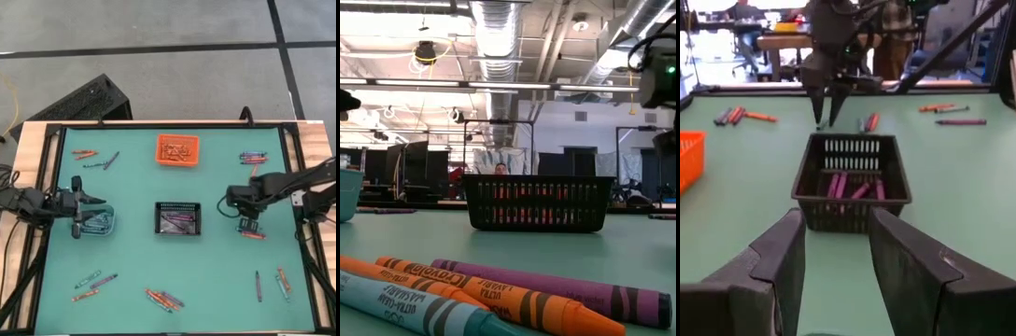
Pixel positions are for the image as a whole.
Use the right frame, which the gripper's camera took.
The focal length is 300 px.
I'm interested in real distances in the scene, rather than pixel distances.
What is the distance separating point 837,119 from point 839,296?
409 millimetres

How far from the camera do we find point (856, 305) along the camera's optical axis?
0.847 feet

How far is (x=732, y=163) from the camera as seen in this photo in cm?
45.3

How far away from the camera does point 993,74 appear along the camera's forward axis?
0.750 meters

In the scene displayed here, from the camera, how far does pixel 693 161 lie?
15.16 inches

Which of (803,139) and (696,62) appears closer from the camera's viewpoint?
(803,139)

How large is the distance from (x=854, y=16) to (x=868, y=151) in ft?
0.619

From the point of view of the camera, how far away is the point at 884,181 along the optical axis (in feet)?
1.312

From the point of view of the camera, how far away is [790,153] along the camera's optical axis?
48.7 cm

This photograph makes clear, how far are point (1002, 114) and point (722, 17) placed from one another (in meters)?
3.446

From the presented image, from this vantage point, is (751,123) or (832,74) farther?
(751,123)

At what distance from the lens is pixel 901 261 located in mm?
78

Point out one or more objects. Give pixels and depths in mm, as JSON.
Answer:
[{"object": "black bin", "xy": [852, 179], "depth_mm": 416}]

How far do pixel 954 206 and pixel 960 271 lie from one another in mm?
341

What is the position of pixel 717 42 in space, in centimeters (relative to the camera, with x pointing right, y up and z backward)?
(-146.5, 141.6, -324.2)

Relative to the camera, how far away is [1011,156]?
50.7 centimetres

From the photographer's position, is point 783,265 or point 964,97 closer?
point 783,265

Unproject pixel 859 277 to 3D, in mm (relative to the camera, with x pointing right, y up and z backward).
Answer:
(10, -102, -284)
